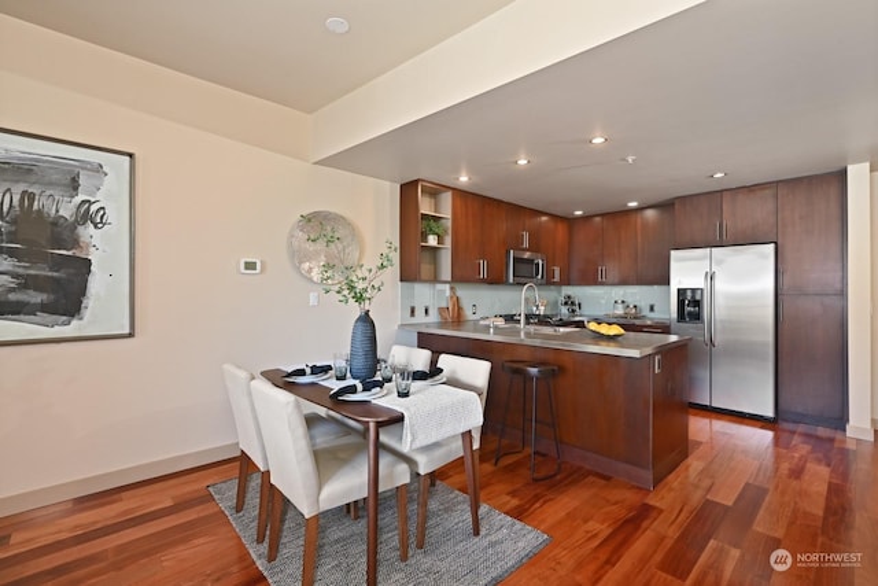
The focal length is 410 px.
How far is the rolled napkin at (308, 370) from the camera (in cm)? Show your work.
Opposite edges: (287, 372), (332, 367)
Actual span ≈ 26.7 cm
Apparent span = √((332 − 287)² + (372 − 367)²) = 45 px
Depth = focal length × actual span / apparent span = 410 × 26.7 / 45 = 243.3 cm
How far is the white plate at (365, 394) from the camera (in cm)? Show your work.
Opposite edges: (338, 399), (387, 389)
Actual span ≈ 23.8 cm
Apparent span = √((387 − 338)² + (399 − 389)²) = 50 px
Depth = focal length × actual span / apparent span = 410 × 23.8 / 50 = 195.2 cm
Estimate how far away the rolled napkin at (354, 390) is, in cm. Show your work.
Opposite edges: (329, 396), (384, 385)
Actual span ≈ 27.8 cm
Apparent span = √((384 − 329)² + (396 − 385)²) = 56 px
Depth = focal length × actual span / apparent span = 410 × 27.8 / 56 = 203.5 cm
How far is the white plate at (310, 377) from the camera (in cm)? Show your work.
Opposite edges: (285, 380), (331, 374)
Actual span ≈ 26.4 cm
Apparent span = √((331 − 285)² + (380 − 374)²) = 46 px
Depth = focal length × actual span / apparent span = 410 × 26.4 / 46 = 235.3 cm
